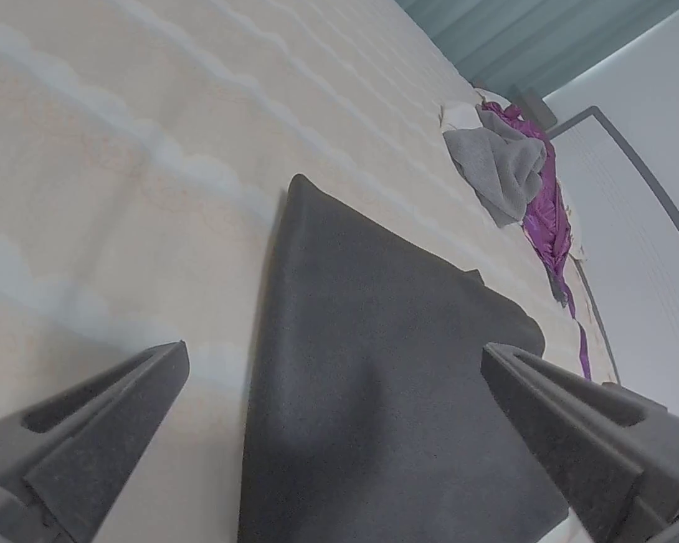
Operator: I'm wondering how far the point at x=237, y=151 is from the point at x=463, y=29. Report lengths in cm.
Robot: 165.9 cm
Operator: Estimate the camera's range to the point at x=237, y=151. Report lengths in cm.
Robot: 15.1 cm
Operator: Which is further into the scene, the point at x=326, y=103 or the point at x=463, y=29?
Robot: The point at x=463, y=29
Operator: I'd like to know the distance between the point at x=326, y=103 and the point at x=495, y=160. Report lengths in cm.
Robot: 30.8 cm
